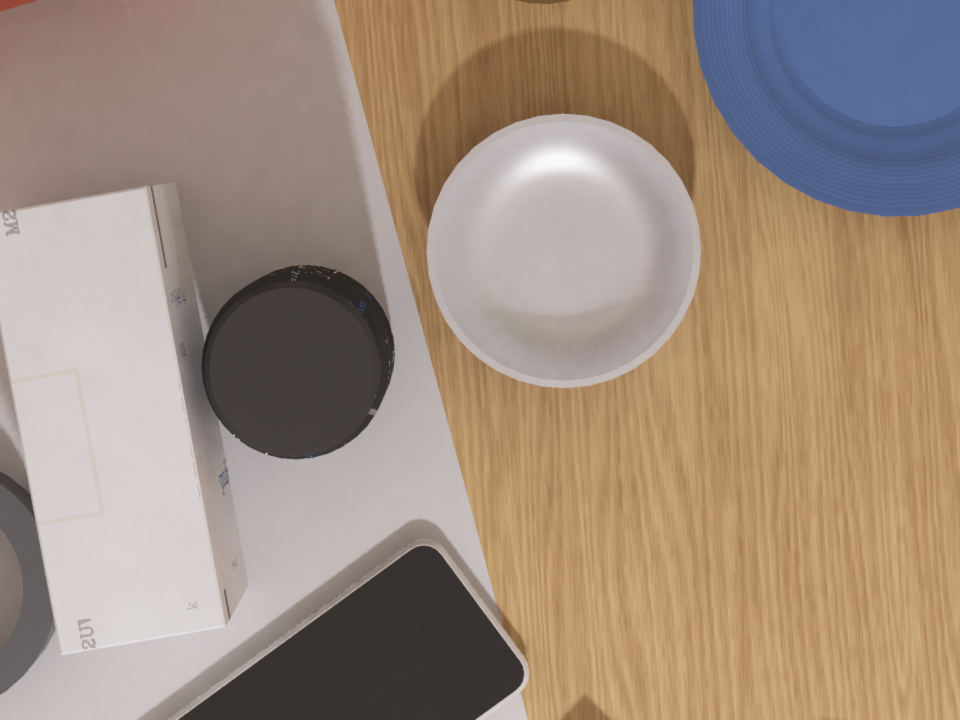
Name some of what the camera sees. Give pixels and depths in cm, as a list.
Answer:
- box (117, 419): 110.2 cm

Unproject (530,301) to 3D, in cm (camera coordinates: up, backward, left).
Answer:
(2.4, -120.1, -2.0)

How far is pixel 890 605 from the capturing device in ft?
3.98

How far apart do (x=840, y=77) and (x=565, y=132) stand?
0.372ft

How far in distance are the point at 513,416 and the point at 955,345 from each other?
181mm

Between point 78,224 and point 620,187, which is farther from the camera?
point 620,187

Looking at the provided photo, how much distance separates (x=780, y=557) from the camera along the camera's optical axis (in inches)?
47.71

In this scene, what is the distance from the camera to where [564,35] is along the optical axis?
3.927 ft

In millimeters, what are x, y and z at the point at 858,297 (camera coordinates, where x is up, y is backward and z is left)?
(25, -1204, -153)

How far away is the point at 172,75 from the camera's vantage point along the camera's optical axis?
3.932 feet

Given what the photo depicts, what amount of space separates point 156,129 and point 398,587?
0.687ft

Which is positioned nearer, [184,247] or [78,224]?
[78,224]

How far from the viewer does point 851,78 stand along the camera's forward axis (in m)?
1.19

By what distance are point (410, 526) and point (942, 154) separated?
26.2 cm

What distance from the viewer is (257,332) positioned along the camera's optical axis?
1.11m

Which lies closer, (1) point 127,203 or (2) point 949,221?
(1) point 127,203

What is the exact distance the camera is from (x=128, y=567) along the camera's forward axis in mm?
1106

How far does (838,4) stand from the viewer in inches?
46.91
